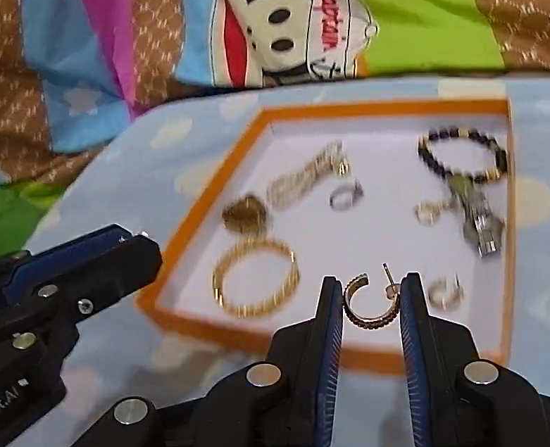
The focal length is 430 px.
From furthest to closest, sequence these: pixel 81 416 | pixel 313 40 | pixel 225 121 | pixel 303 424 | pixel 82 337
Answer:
pixel 313 40
pixel 225 121
pixel 82 337
pixel 81 416
pixel 303 424

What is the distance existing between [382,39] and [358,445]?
0.429m

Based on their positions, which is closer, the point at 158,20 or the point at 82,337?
the point at 82,337

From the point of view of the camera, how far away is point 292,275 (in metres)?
0.266

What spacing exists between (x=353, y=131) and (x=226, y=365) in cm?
21.2

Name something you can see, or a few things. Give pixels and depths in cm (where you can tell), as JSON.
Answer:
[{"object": "orange-rimmed white tray", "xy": [355, 250], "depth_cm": 26.6}, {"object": "silver ring", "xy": [346, 196]}, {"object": "gold hoop earring", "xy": [365, 306]}, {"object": "dark bead bracelet", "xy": [461, 151]}, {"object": "gold bangle", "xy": [255, 276]}]

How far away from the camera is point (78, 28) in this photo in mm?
601

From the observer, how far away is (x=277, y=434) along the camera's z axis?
0.073 metres

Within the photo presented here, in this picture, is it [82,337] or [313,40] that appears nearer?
[82,337]

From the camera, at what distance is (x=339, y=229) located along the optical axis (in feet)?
0.933

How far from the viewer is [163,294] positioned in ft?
0.904

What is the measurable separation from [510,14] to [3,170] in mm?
750

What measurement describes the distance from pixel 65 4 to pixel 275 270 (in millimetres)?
575

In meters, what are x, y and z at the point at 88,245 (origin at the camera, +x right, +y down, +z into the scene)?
(-0.075, 0.010, 0.163)

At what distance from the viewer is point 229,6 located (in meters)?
0.506

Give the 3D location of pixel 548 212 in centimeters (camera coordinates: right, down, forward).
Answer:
(16.5, -0.4, 22.7)

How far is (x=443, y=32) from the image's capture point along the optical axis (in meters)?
0.425

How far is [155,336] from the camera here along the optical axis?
27.5cm
